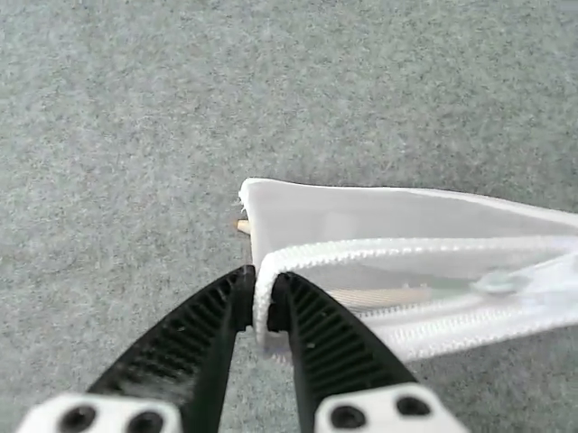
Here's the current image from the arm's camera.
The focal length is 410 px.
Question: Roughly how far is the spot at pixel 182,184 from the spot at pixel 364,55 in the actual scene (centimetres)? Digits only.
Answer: 19.3

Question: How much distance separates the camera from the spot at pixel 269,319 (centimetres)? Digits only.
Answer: 13.0

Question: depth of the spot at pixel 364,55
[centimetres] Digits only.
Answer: 36.1

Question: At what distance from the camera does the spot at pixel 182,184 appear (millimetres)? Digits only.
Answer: 330

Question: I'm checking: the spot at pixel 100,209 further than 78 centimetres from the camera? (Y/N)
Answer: N

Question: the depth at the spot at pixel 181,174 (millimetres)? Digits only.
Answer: 333

